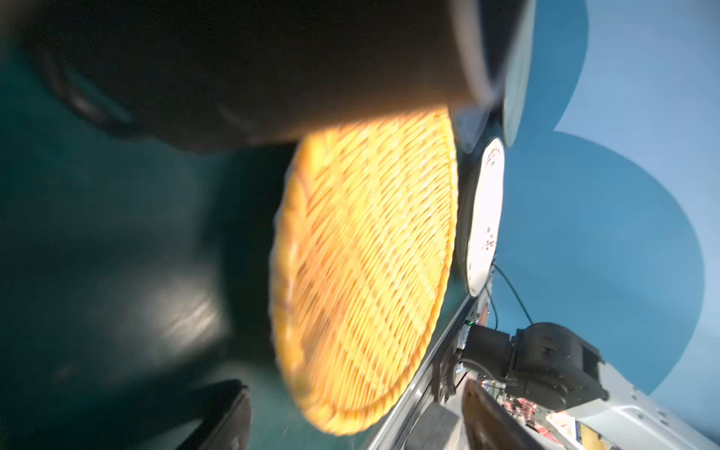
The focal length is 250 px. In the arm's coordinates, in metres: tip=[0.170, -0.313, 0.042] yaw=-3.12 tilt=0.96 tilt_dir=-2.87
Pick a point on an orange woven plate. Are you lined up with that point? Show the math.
Orange woven plate: at (361, 258)
Going straight down, the gripper lands at: (320, 377)
Gap right in the image: about 0.042 m
Gap up in the image: about 0.034 m
Image right, in the arm's axes = (cos(yaw), sin(yaw)) = (cos(-3.12), sin(-3.12)) = (-1.000, -0.022)
Image up, in the arm's axes = (-sin(yaw), cos(yaw)) = (0.022, -1.000)
Move = gap right * image right + gap up * image up = 0.042 * (-1.000, -0.022) + 0.034 * (0.022, -1.000) = (-0.041, -0.035) m
New position = tip + move = (0.170, -0.313) + (-0.041, -0.035) = (0.129, -0.348) m
Distance to move = sqrt((-0.041)^2 + (-0.035)^2) = 0.054 m
Lined up (within 0.02 m)? 0.054 >= 0.02, so no
